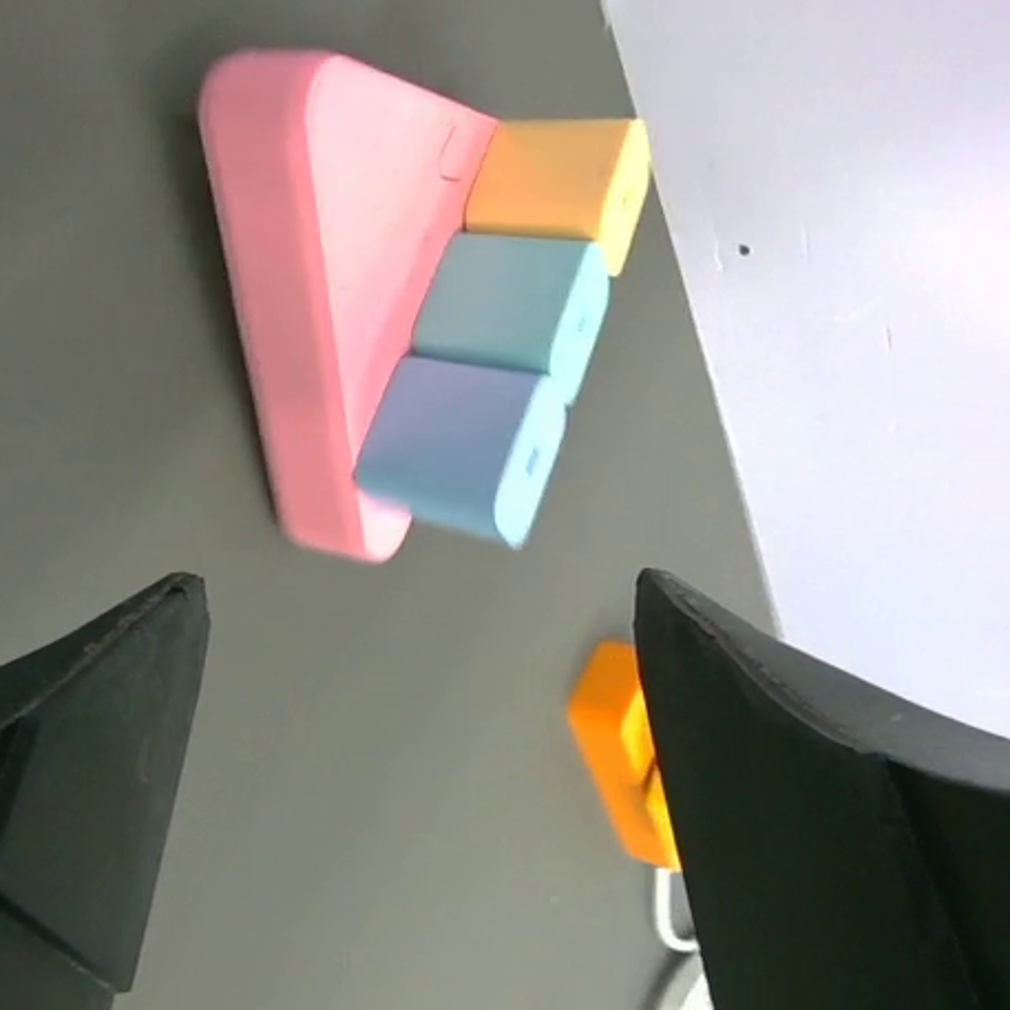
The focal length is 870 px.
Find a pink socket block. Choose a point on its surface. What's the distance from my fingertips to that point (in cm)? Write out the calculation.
Where the fingertips would meet: at (416, 592), depth ≈ 14.9 cm
Pink socket block: at (343, 169), depth ≈ 19.3 cm
Forward = object depth - fingertip depth = 19.3 - 14.9 = 4.4 cm
Right of the fingertips ≈ -1.6 cm
Down from the fingertips ≈ -8.9 cm
Distance = √(forward² + right² + down²) = √(4.4² + (-1.6)² + (-8.9)²) = 10.1 cm
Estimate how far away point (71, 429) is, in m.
0.202
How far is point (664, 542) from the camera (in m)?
0.490
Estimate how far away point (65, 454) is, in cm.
20.2
